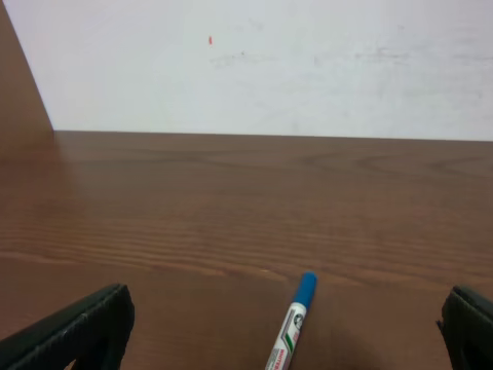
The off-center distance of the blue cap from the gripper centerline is 1.7 centimeters to the right.
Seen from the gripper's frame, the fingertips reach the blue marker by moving 0.4 centimeters to the right, 14.3 centimeters down and 10.9 centimeters forward.
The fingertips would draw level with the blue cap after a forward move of 14.5 centimeters.
